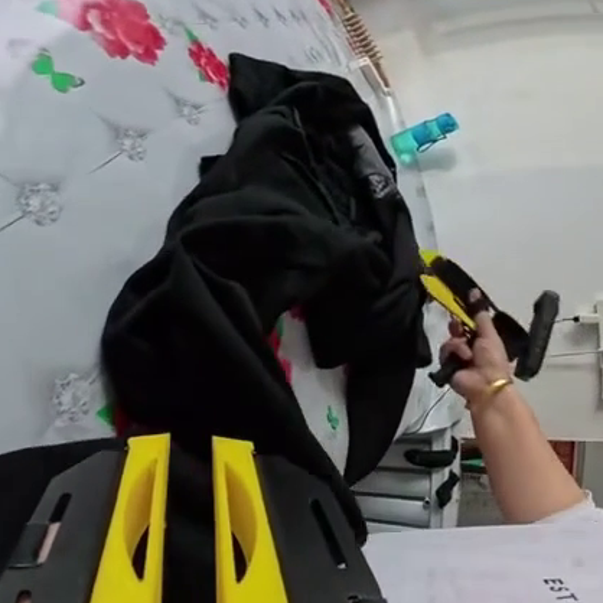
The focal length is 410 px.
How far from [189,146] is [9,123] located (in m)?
0.189

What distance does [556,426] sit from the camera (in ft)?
3.840

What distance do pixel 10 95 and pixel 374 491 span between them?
1.421m

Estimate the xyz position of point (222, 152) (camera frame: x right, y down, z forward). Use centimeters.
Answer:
(-7.7, -16.7, 44.3)

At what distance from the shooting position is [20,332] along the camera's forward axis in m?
0.199

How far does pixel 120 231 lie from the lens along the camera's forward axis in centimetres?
28.9

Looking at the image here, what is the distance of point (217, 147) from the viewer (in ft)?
1.431

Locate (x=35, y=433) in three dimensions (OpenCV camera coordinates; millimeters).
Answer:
(-151, 68, 189)

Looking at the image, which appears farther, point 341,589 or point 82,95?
point 82,95

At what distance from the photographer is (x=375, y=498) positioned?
130.9 centimetres

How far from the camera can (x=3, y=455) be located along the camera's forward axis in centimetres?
16.2

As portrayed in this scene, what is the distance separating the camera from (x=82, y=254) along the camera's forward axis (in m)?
0.253

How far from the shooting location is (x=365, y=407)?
592 mm

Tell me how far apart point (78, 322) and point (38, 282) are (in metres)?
0.038

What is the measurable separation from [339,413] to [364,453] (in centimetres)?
8.4

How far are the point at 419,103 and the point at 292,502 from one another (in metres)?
1.583

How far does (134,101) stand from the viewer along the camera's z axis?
1.106 feet

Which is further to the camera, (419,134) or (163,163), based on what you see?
(419,134)

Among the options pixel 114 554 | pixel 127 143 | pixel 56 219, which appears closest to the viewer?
pixel 114 554

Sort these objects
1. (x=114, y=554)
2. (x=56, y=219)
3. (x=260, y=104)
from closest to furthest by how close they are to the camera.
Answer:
(x=114, y=554), (x=56, y=219), (x=260, y=104)

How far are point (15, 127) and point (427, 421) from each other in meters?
1.207

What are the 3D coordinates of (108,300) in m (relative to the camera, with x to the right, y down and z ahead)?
(-0.131, -0.006, 0.264)

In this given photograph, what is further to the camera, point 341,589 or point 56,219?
point 56,219
